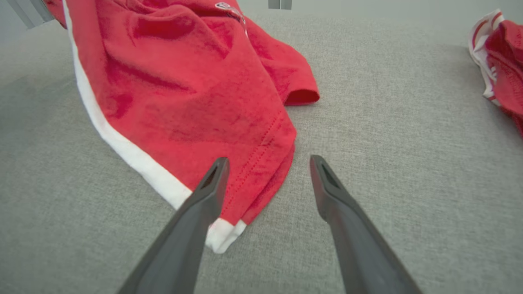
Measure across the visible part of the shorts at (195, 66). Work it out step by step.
Actual size ≈ 14.4 cm
Edge pixels: (112, 148), (246, 16)
Size in the image = √((246 - 112)² + (148 - 16)²) = 188 px
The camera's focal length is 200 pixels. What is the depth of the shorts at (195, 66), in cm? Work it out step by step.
Distance = focal length × actual size / size in the image = 200 × 14.4 / 188 = 15.3 cm
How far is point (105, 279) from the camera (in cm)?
11.5
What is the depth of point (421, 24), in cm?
28.8
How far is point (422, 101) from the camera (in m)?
0.172
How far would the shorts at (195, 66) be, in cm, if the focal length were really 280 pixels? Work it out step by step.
Distance = focal length × actual size / size in the image = 280 × 14.4 / 188 = 21.4 cm
